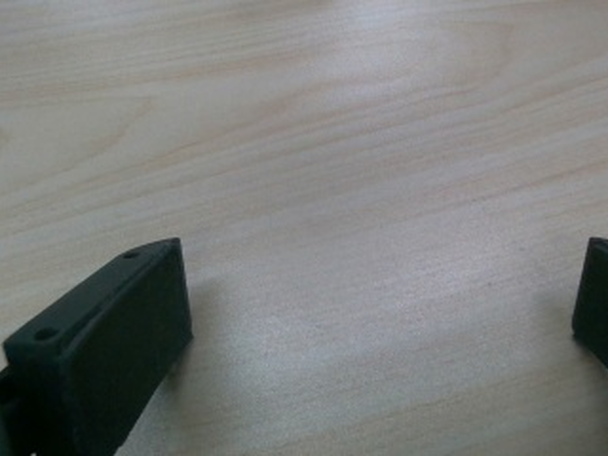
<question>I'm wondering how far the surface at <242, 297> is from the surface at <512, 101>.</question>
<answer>Roughly 10.3cm.</answer>
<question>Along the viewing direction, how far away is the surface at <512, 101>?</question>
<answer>Roughly 12.7cm.</answer>
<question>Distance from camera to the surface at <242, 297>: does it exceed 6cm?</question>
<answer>yes</answer>
